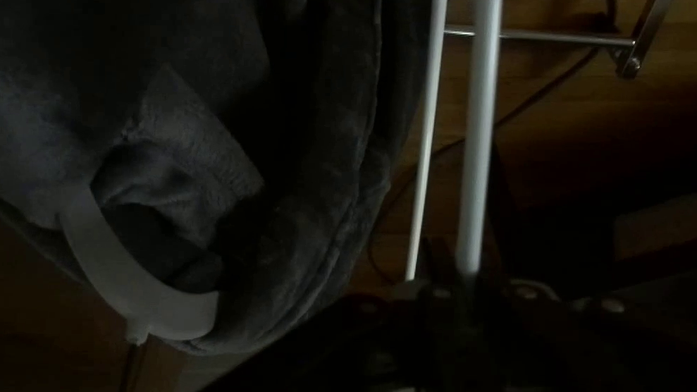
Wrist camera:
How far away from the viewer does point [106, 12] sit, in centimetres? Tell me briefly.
Seen from the camera, point [106, 12] lies at a depth of 19.8 cm.

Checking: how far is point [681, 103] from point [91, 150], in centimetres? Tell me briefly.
The real-world distance between point [681, 103] and point [91, 150] is approximately 112.4 cm.

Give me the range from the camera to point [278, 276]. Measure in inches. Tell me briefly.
Seen from the camera, point [278, 276] lies at a depth of 11.8 in.

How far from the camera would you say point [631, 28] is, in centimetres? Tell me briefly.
Point [631, 28] lies at roughly 91.3 cm from the camera.

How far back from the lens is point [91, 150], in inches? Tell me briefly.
Point [91, 150] appears at a camera distance of 7.7 in.

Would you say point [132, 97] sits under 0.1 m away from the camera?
No

